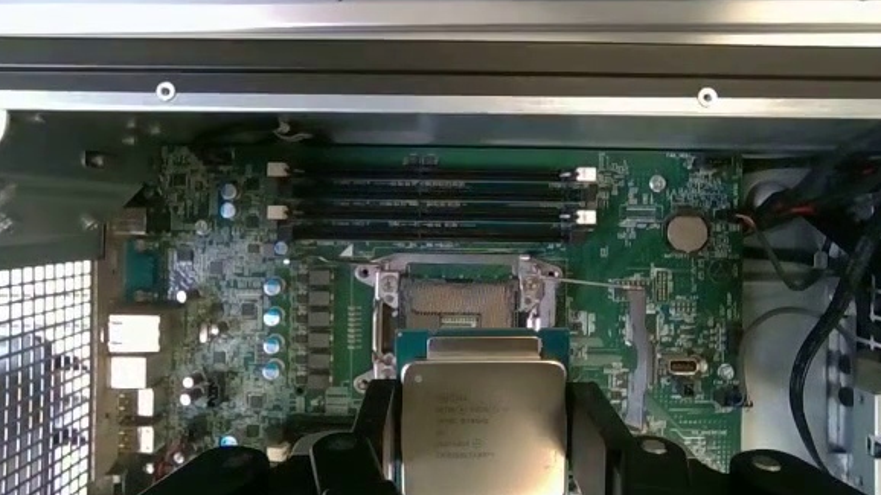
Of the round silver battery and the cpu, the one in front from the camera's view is the cpu.
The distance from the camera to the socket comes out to 29.8 cm.
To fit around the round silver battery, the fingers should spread 2.2 cm.
